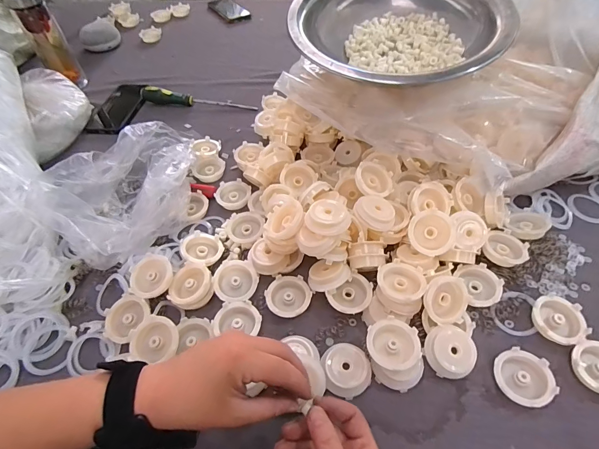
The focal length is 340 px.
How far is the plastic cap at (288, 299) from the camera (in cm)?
42.2
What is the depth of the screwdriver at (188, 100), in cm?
70.2
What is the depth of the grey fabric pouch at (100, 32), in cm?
89.5
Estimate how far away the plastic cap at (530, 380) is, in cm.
35.2
